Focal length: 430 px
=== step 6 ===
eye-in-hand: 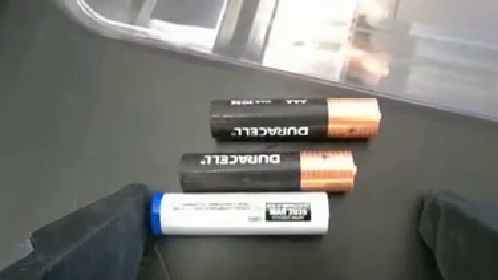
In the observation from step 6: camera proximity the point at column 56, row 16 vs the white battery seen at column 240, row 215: the white battery seen at column 240, row 215
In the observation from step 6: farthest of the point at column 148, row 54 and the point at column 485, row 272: the point at column 148, row 54
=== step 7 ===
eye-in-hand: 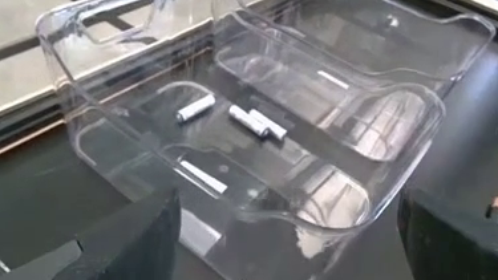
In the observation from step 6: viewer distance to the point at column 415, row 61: 11 cm
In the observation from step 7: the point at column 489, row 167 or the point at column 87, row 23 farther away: the point at column 489, row 167
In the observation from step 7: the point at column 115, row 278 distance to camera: 7 cm
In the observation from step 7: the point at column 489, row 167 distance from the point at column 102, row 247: 43 cm
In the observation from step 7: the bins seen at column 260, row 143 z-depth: 39 cm
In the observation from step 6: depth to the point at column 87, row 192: 11 cm
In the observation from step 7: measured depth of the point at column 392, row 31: 55 cm
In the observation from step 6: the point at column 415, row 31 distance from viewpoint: 12 cm
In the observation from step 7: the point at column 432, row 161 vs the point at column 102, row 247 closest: the point at column 102, row 247
